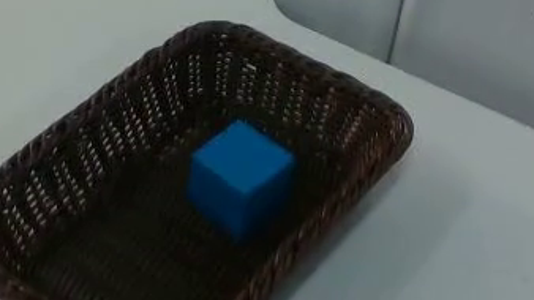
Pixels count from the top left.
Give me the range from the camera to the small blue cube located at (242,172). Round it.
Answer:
roughly 63 centimetres
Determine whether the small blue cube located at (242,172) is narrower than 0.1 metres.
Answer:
yes
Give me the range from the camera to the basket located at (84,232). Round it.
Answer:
roughly 67 centimetres
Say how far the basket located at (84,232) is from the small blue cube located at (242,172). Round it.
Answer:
roughly 12 centimetres
